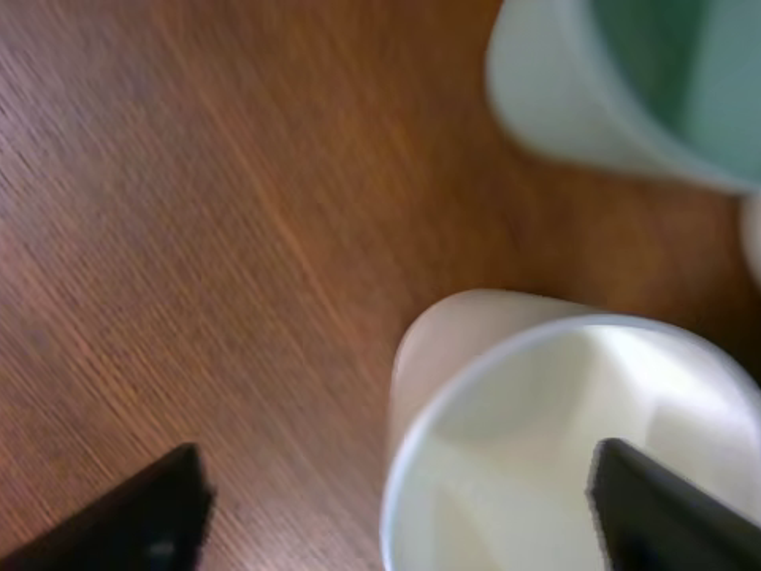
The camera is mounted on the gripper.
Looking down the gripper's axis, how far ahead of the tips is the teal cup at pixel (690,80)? about 0.103 m
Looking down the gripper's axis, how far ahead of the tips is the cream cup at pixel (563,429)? about 0.064 m
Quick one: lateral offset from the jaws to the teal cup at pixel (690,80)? 0.090 m to the right
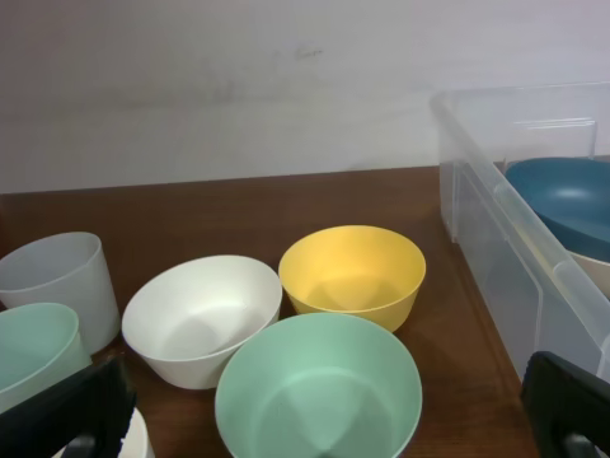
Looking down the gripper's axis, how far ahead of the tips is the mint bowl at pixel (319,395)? about 0.133 m
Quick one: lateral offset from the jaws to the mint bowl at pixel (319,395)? 0.008 m to the left
